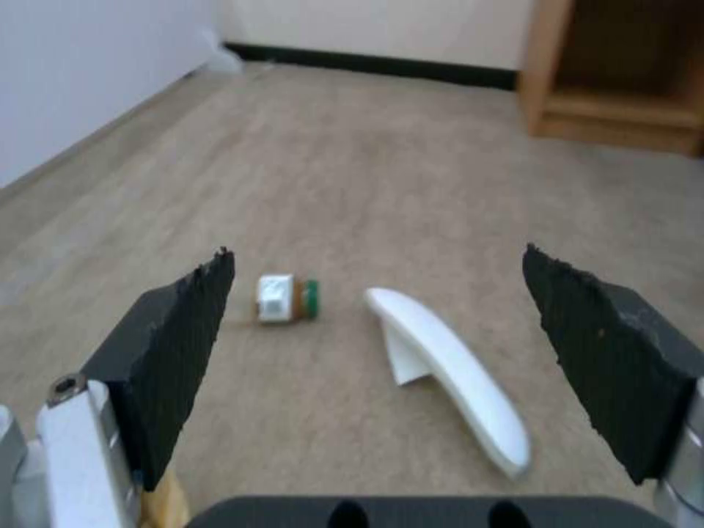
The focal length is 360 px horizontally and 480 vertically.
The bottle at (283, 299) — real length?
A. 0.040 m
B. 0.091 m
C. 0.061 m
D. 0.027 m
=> B.
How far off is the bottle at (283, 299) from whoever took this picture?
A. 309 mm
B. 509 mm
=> B.
